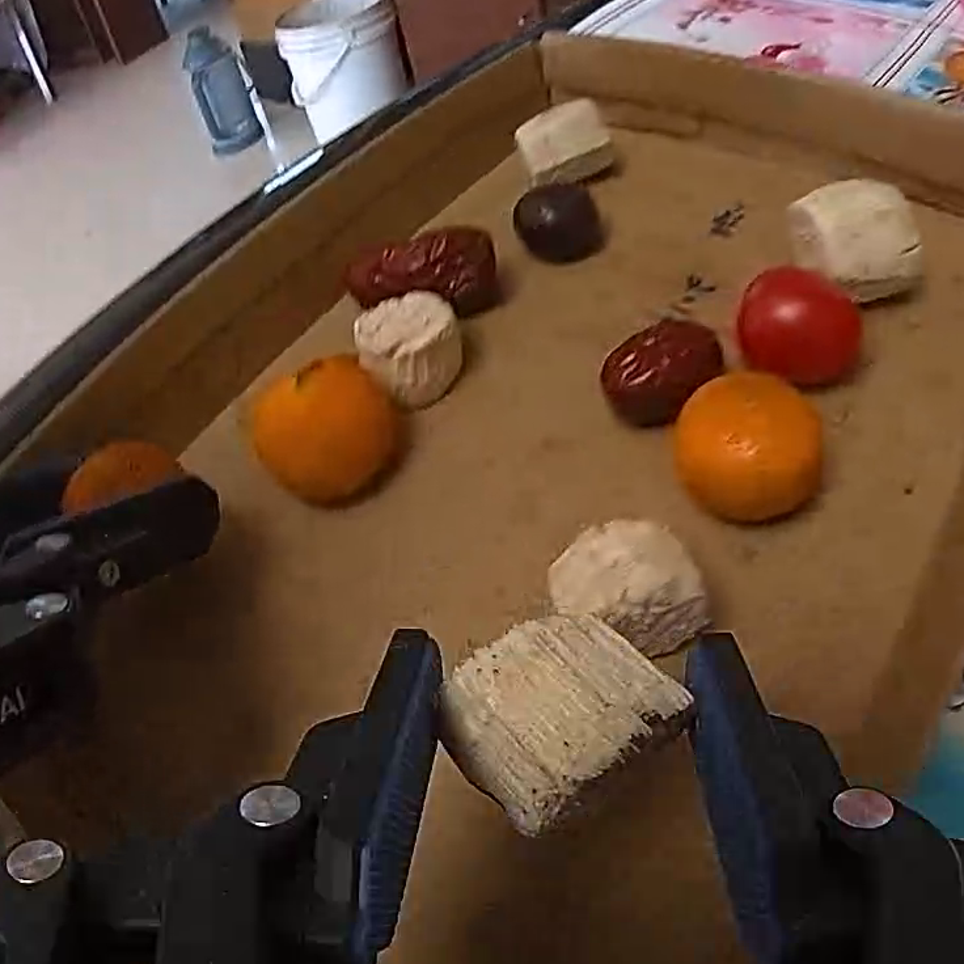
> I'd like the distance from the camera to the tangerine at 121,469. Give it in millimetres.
About 171 millimeters
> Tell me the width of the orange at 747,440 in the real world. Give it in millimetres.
About 32 millimeters
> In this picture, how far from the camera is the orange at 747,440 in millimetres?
About 164 millimeters
